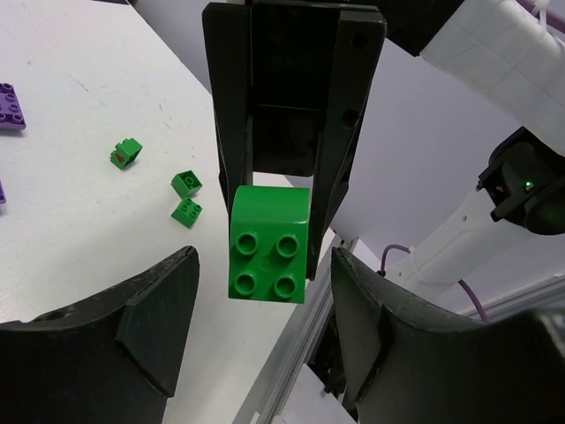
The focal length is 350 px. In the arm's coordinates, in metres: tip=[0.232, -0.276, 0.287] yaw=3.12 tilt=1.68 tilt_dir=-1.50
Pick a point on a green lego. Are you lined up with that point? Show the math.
Green lego: at (269, 215)
Where the gripper would land if it went straight down: (263, 254)
Offset right in the image ≈ -0.009 m
Offset up in the image ≈ 0.005 m
Image right, in the arm's axes = (cos(yaw), sin(yaw)) = (cos(3.12), sin(3.12)) = (-1.000, 0.022)
Image up, in the arm's axes = (-sin(yaw), cos(yaw)) = (-0.022, -1.000)
Move = offset right × image right + offset up × image up = -0.009 × (-1.000, 0.022) + 0.005 × (-0.022, -1.000) = (0.009, -0.005) m
Goal = tip + move = (0.232, -0.276) + (0.009, -0.005) = (0.241, -0.281) m
Distance to move = √(0.009² + (-0.005)²) = 0.010 m
Lined up (within 0.02 m)? 0.010 < 0.02, so yes
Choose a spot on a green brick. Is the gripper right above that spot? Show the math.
Green brick: at (185, 183)
Where the gripper would land if it went straight down: (263, 254)
Offset right in the image ≈ 0.028 m (measured in the arm's xy plane; from this camera angle, the point appears left of the landing spot)
Offset up in the image ≈ 0.314 m
Image right, in the arm's axes = (cos(yaw), sin(yaw)) = (cos(3.12), sin(3.12)) = (-1.000, 0.022)
Image up, in the arm's axes = (-sin(yaw), cos(yaw)) = (-0.022, -1.000)
Move = offset right × image right + offset up × image up = 0.028 × (-1.000, 0.022) + 0.314 × (-0.022, -1.000) = (-0.035, -0.313) m
Goal = tip + move = (0.232, -0.276) + (-0.035, -0.313) = (0.197, -0.589) m
Distance to move = √((-0.035)² + (-0.313)²) = 0.315 m
Lined up (within 0.02 m)? 0.315 ≥ 0.02, so no
